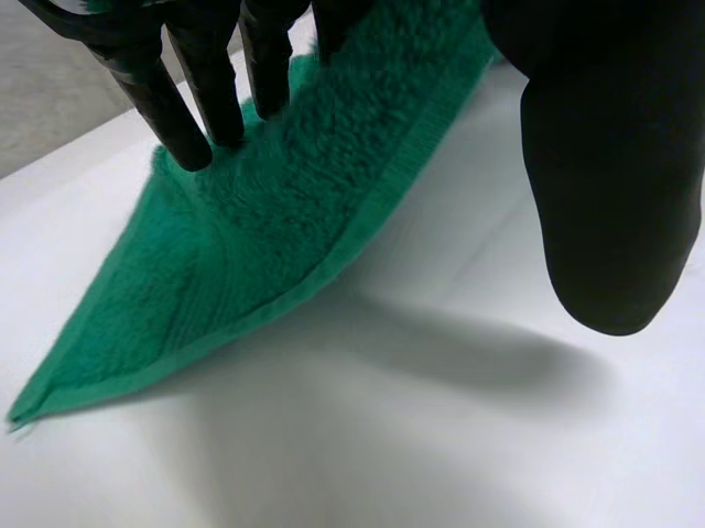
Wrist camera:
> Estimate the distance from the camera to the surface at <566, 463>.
about 133 mm
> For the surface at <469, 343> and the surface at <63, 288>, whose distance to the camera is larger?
the surface at <63, 288>
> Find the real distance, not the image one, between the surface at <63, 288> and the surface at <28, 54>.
about 385 mm
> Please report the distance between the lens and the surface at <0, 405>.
about 190 mm
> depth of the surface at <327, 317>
about 188 mm
